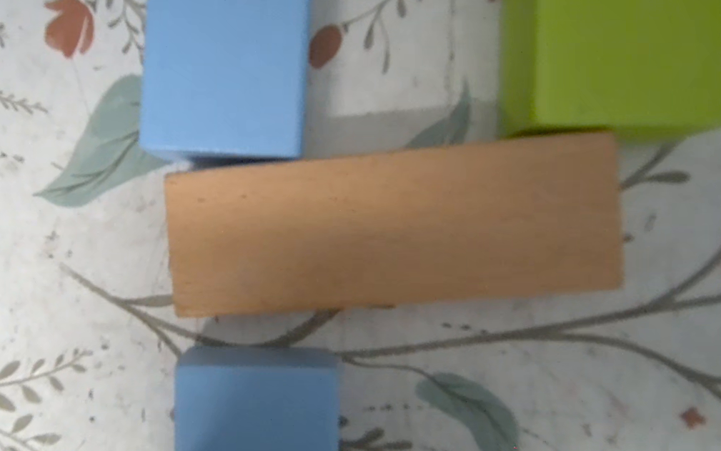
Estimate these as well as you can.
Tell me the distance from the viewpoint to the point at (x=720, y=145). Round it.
0.11 meters
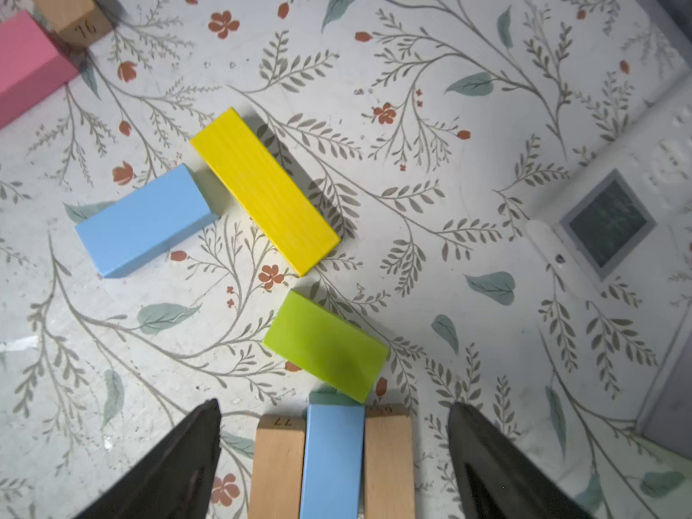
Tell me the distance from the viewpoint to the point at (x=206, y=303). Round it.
0.16 meters
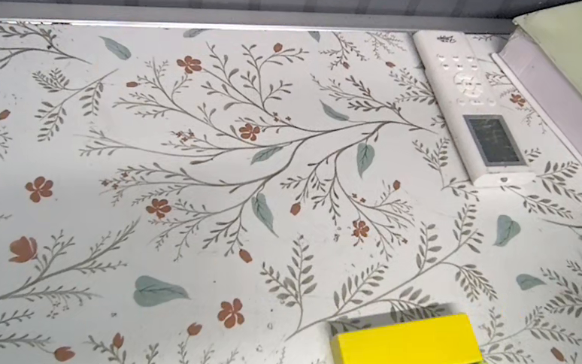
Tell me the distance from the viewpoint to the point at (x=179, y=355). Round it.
0.29 meters
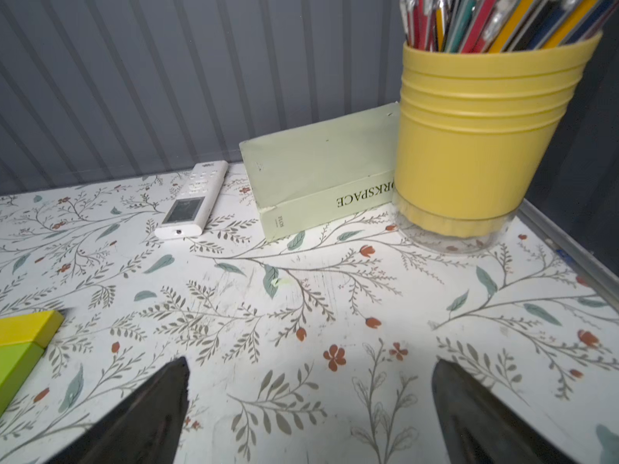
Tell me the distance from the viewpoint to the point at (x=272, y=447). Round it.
0.16 meters
